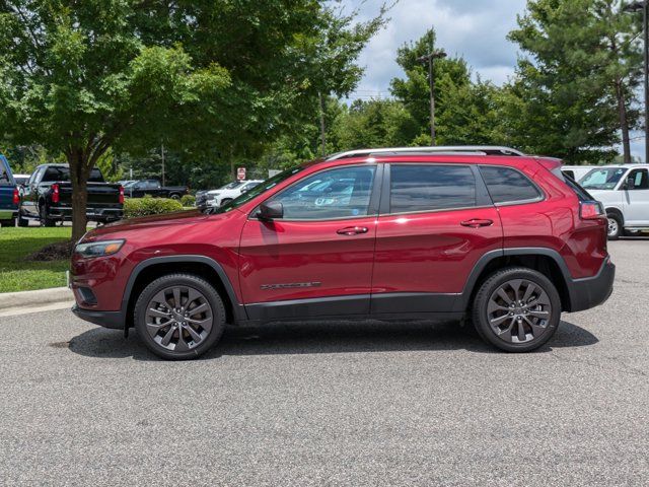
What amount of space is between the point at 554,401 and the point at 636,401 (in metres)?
0.56

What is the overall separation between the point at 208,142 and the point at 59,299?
4881 millimetres

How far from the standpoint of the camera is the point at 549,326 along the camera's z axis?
577 centimetres

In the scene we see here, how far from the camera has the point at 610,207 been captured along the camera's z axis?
56.2ft

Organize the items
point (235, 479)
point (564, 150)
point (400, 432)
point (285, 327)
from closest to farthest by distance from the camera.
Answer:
point (235, 479) → point (400, 432) → point (285, 327) → point (564, 150)

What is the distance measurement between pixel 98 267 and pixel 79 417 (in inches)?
64.6

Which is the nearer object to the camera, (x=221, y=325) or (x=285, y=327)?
(x=221, y=325)

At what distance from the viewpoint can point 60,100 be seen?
9.05m

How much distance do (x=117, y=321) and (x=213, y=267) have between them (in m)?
0.94

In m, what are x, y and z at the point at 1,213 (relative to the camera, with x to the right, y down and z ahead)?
(-8.77, -0.81, 18.08)

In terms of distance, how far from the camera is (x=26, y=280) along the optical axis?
9.08m

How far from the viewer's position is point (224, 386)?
494 cm

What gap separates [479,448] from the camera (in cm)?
373

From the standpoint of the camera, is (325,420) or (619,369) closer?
(325,420)

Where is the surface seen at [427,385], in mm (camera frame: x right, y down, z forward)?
(762, 1047, 4930)

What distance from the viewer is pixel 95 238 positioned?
5.72 meters

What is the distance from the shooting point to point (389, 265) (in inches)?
222

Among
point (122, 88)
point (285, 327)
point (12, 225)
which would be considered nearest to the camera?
point (285, 327)

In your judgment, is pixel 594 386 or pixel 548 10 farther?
pixel 548 10

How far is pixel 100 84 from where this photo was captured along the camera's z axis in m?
9.41

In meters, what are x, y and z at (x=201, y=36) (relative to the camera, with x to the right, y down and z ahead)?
(-2.02, -3.40, 10.91)

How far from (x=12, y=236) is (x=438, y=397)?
14535 millimetres

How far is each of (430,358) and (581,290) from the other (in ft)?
4.81
